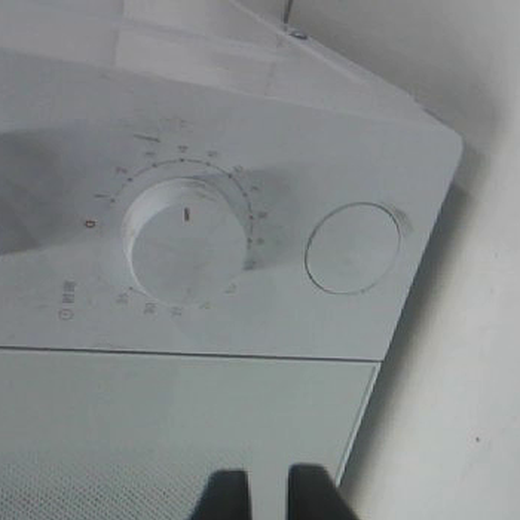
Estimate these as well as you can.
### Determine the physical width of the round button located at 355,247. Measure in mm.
35 mm

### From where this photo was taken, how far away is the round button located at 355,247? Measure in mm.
259 mm

